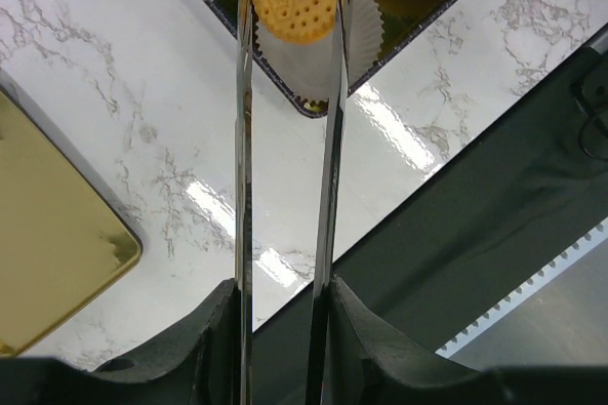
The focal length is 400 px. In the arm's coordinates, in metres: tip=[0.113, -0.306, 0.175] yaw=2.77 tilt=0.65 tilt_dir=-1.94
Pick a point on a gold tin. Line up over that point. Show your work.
Gold tin: pixel (39, 244)
Where the gripper would land: (283, 214)
Gap right in the picture ~ -0.192 m
Gap up in the picture ~ -0.023 m
Picture right, in the arm's axes = (cos(yaw), sin(yaw)) = (cos(2.77), sin(2.77)) = (-0.932, 0.363)
Picture up, in the arm's axes = (-sin(yaw), cos(yaw)) = (-0.363, -0.932)
Move = gap right * picture right + gap up * picture up = -0.192 * (-0.932, 0.363) + (-0.023) * (-0.363, -0.932) = (0.187, -0.048) m
Goal = tip + move = (0.113, -0.306) + (0.187, -0.048) = (0.300, -0.354) m
Length of the move = sqrt(0.187**2 + (-0.048)**2) = 0.193 m
Lined up to begin with (within 0.02 m)? 0.193 >= 0.02, so no
